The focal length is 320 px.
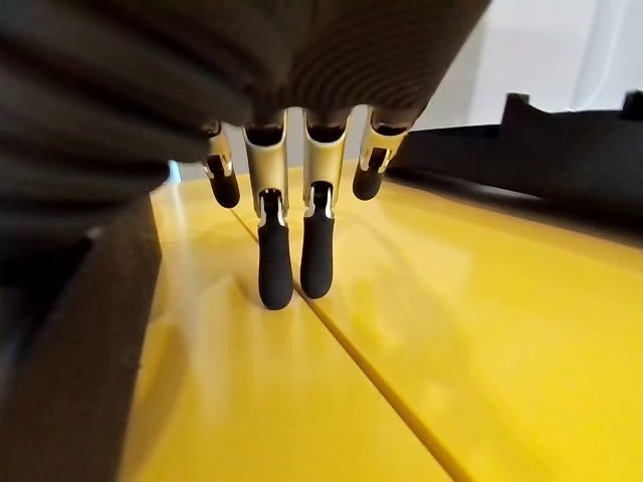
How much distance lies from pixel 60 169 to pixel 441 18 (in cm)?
7.5

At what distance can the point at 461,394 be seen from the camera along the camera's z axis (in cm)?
8.8

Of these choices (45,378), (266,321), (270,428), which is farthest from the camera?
(266,321)

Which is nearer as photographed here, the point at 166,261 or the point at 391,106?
the point at 391,106

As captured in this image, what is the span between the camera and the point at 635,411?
0.08 m

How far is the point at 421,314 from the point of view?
122 millimetres

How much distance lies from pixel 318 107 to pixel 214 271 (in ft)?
0.37

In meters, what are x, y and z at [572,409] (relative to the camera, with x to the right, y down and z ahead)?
(0.068, 0.039, 0.081)

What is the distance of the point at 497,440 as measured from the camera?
7.5cm

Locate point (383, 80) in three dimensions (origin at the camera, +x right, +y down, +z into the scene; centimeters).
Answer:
(1.6, -3.7, 6.7)

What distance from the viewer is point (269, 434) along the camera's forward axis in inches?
3.20

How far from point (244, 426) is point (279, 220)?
68mm

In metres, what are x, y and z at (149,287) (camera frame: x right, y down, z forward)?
(-0.066, 0.013, 0.133)

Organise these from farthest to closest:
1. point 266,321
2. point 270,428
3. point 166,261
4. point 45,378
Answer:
point 166,261 → point 266,321 → point 270,428 → point 45,378

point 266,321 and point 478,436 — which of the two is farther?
point 266,321

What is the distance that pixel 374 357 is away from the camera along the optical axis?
10.3 centimetres

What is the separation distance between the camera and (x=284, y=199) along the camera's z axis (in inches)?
4.64

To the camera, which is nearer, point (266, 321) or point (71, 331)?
point (71, 331)

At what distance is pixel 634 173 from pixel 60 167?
24.9 centimetres

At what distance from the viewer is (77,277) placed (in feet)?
0.26

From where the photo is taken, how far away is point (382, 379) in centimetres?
9.5

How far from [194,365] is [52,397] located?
0.05 metres
